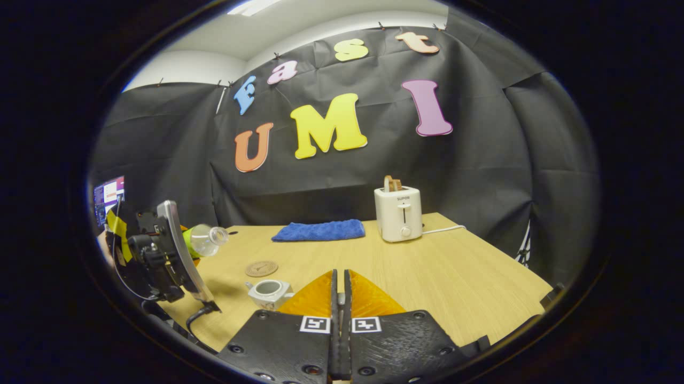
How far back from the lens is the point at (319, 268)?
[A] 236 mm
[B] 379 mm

B

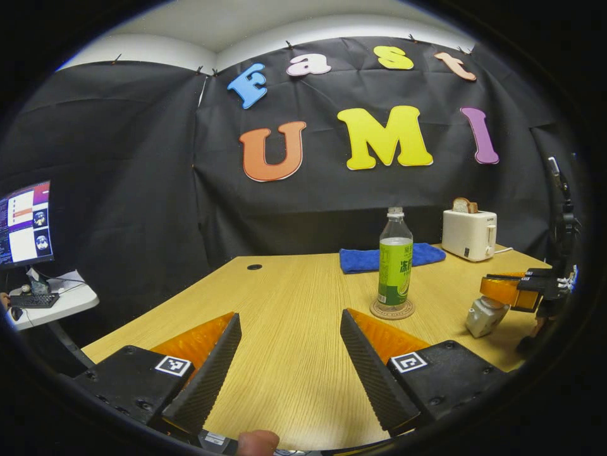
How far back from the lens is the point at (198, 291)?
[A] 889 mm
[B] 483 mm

B

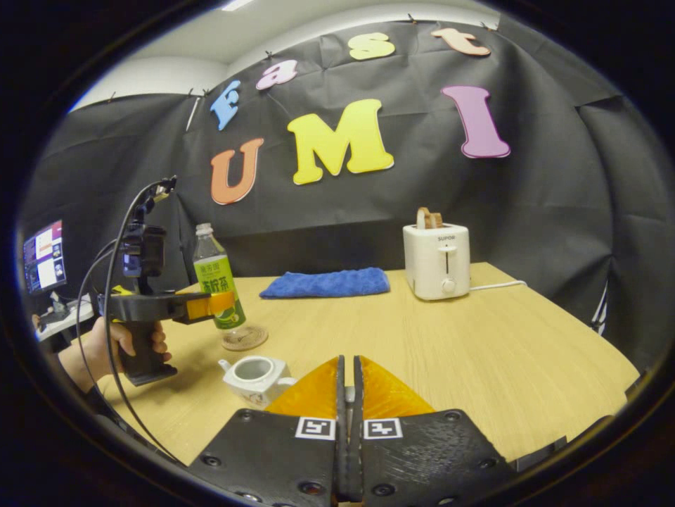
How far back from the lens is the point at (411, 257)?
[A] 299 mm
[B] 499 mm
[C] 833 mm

B

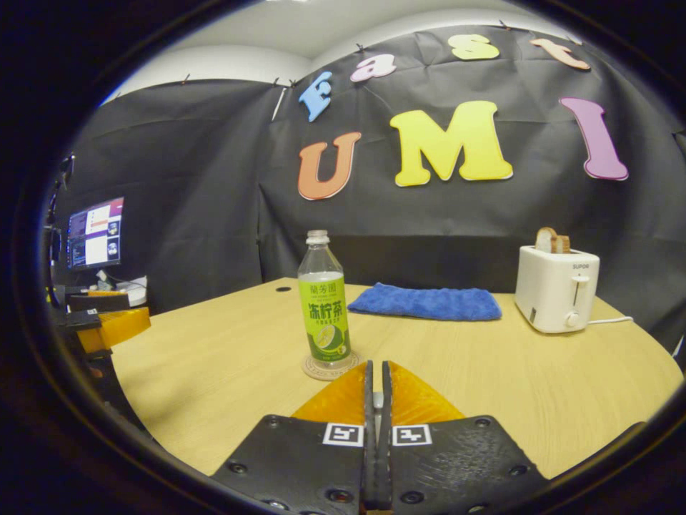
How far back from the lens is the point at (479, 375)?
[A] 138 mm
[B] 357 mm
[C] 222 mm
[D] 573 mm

C

